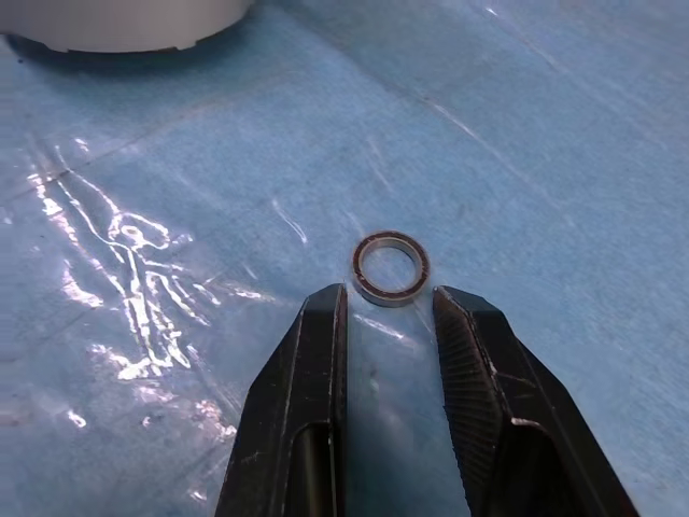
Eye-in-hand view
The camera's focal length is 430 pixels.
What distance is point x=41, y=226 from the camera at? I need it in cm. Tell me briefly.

Point x=41, y=226 sits 11.1 cm from the camera.

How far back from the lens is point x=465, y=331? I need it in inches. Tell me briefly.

Seen from the camera, point x=465, y=331 lies at a depth of 3.1 in.

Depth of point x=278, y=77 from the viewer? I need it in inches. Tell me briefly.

Along the camera's viewing axis, point x=278, y=77 is 5.9 in out.

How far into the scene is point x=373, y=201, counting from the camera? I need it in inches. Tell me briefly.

Point x=373, y=201 lies at roughly 5.0 in from the camera.

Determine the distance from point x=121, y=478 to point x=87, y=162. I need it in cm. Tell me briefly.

Straight-line distance, point x=121, y=478 to point x=87, y=162: 8.7 cm.

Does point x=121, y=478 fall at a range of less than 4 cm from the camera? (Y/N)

N

